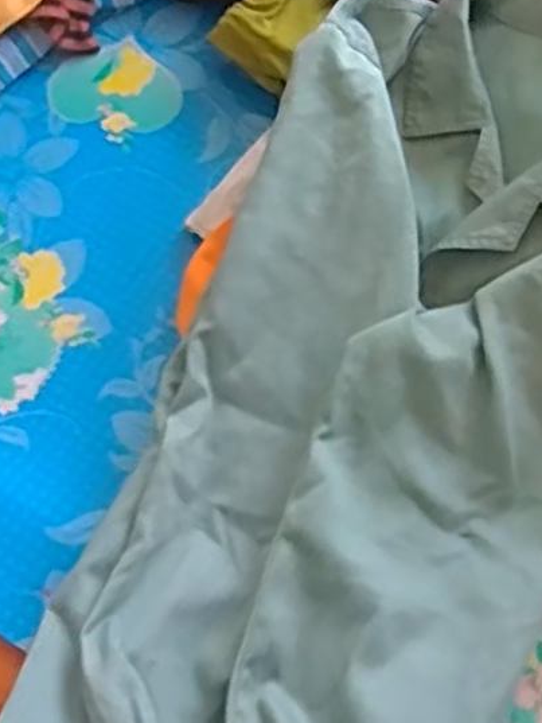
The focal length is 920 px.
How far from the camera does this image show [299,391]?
63.8 centimetres

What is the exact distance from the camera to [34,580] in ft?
2.197

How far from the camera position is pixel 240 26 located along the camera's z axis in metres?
0.721

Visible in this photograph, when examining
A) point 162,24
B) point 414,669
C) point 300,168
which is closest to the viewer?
point 414,669

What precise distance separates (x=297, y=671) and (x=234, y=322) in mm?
224

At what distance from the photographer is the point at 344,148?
0.638 metres

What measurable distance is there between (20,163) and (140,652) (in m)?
0.402

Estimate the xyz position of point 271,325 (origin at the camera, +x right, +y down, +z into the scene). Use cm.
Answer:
(0.1, -2.7, 64.1)

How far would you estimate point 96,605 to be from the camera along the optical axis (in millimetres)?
590

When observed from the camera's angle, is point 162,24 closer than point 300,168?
No

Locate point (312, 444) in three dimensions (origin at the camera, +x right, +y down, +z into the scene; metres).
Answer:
(0.028, 0.053, 0.611)

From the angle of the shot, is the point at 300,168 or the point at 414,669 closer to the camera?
the point at 414,669

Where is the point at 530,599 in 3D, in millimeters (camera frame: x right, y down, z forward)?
(165, 148, 587)

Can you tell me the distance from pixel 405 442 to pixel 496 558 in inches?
3.75

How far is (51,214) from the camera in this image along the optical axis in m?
0.743

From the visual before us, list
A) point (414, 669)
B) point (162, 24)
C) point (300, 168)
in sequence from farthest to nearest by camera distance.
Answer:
point (162, 24) > point (300, 168) > point (414, 669)

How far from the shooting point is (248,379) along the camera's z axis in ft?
2.106

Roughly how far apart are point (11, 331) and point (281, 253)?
23.0cm

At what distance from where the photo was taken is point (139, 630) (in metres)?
0.592

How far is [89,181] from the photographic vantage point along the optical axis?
74.8 centimetres

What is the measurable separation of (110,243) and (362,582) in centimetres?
33.0

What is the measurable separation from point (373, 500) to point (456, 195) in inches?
9.05

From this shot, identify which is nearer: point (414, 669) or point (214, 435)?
point (414, 669)
